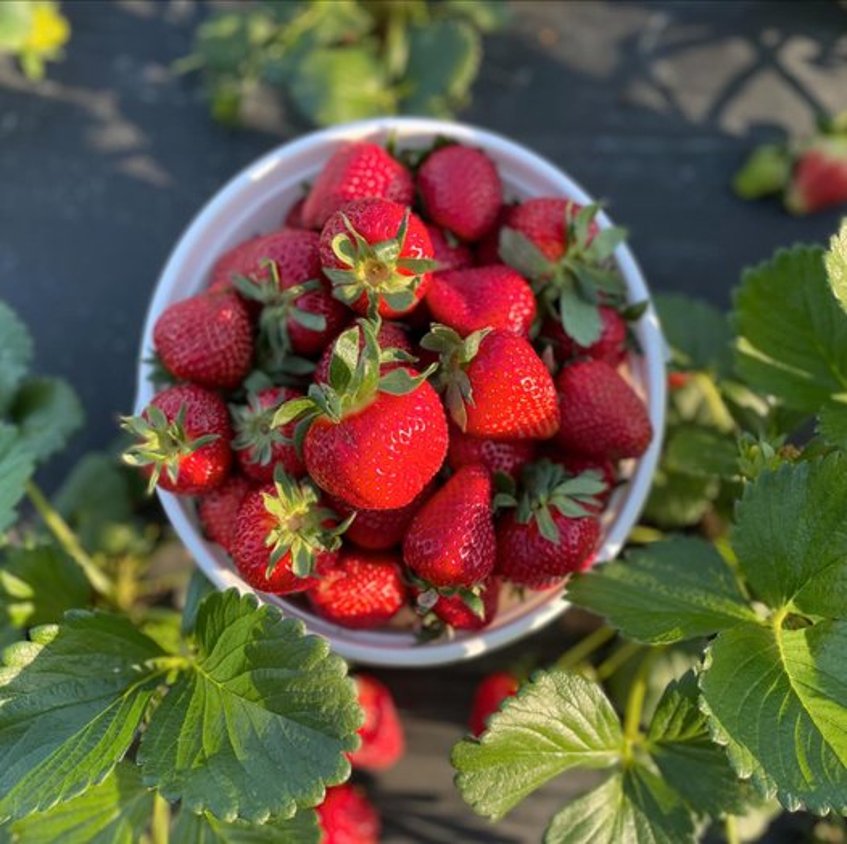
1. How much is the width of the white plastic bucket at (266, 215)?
20 cm
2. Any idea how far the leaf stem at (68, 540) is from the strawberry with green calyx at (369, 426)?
20 cm
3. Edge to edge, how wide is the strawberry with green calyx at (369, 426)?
5 cm
